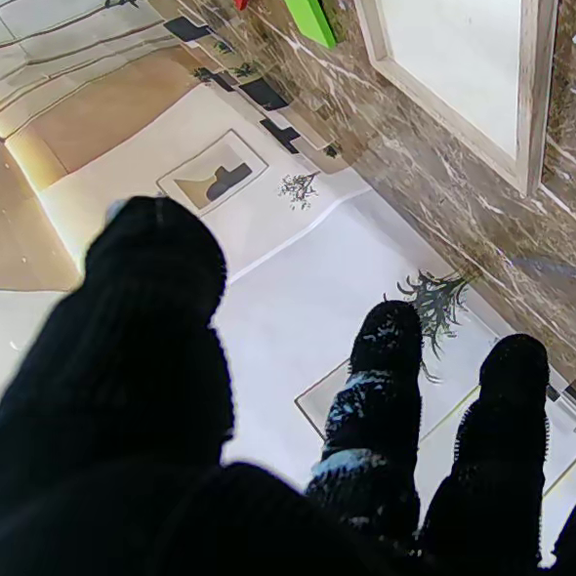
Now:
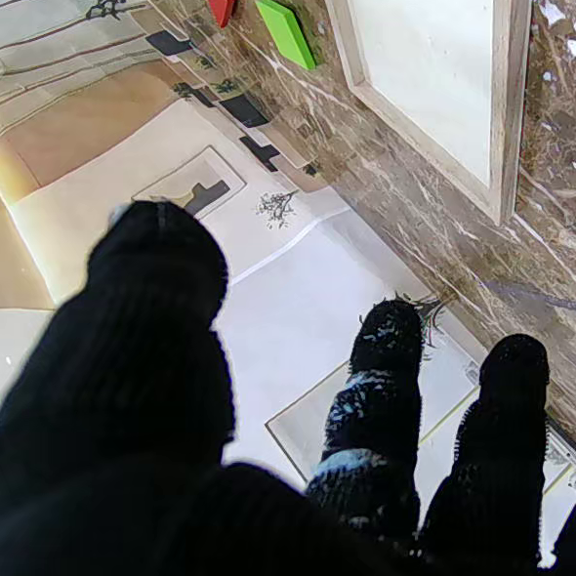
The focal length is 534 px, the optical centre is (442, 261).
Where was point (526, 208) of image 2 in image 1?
[553, 178]
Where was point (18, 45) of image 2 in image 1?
[40, 35]
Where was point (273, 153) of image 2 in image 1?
[294, 135]
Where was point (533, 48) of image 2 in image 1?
[562, 10]
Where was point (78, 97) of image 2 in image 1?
[101, 84]
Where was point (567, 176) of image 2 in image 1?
out of view
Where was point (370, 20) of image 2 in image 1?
out of view
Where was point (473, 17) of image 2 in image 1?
out of view
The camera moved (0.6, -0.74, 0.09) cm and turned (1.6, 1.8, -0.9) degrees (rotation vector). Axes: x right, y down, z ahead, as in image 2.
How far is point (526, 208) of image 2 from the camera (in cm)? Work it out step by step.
In image 1: (553, 178)
Lens distortion: small
Without the rotation = (553, 178) rotated by (-1.6, -1.8, 0.9) degrees = (536, 195)
Parallax in y = 195 − 208 = -13 px
Pixels from centre = 195 − 261 = -66 px
Depth = (focal length × move down − pixels from centre × move ahead) / parallax = (534 × (-0.74) − (-66) × 0.09) / (-13) = (-395.16 − (-5.94)) / (-13) = -389.22 / (-13) = 29.9 cm
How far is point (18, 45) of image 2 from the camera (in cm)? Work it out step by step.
In image 1: (40, 35)
Lens distortion: too large to triangulate
Depth by eye ≈ 80.4 cm
